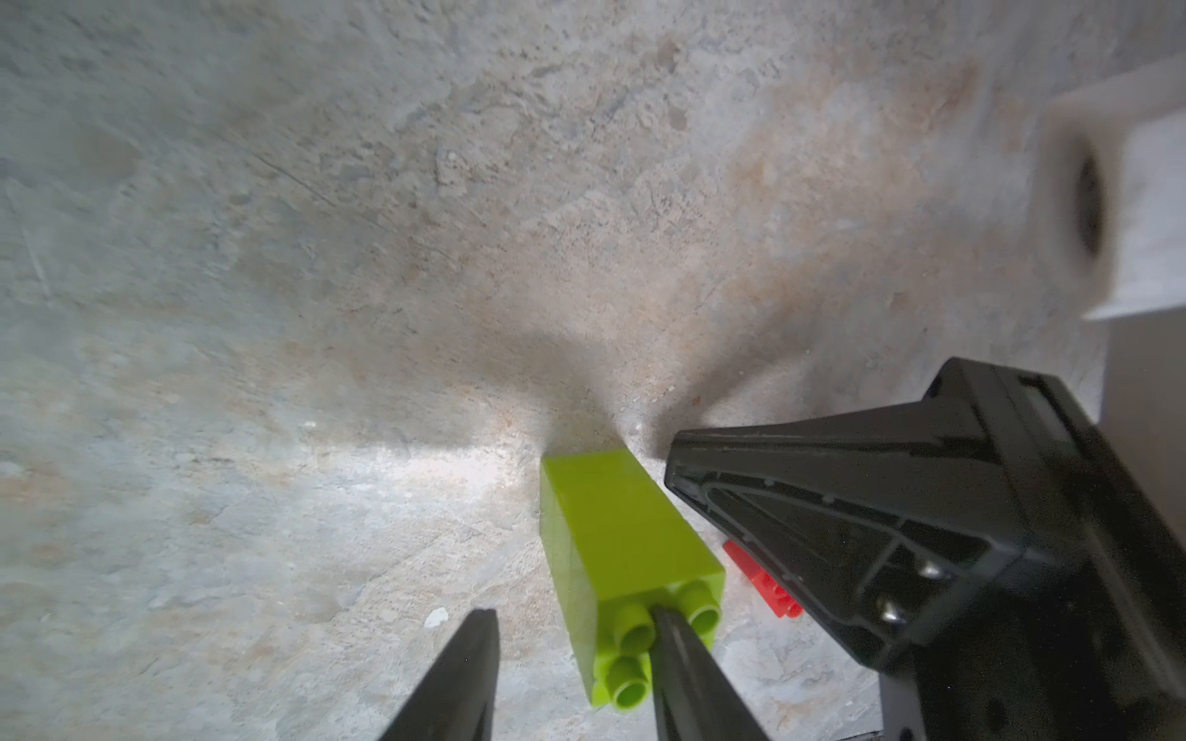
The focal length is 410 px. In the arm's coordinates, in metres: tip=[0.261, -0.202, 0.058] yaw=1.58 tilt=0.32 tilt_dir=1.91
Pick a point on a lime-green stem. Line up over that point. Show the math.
Lime-green stem: at (616, 545)
Spot straight below the gripper: (577, 624)
Gap right in the image ≈ 0.011 m
Gap up in the image ≈ 0.016 m
Image right, in the arm's axes = (cos(yaw), sin(yaw)) = (cos(1.58), sin(1.58)) = (-0.009, 1.000)
Image up, in the arm's axes = (-sin(yaw), cos(yaw)) = (-1.000, -0.009)
Move = gap right × image right + gap up × image up = 0.011 × (-0.009, 1.000) + 0.016 × (-1.000, -0.009) = (-0.016, 0.011) m
Target = tip + move = (0.261, -0.202) + (-0.016, 0.011) = (0.245, -0.191) m
Distance to move = √((-0.016)² + 0.011²) = 0.019 m
Lined up to begin with (within 0.02 m)? 0.019 < 0.02, so yes
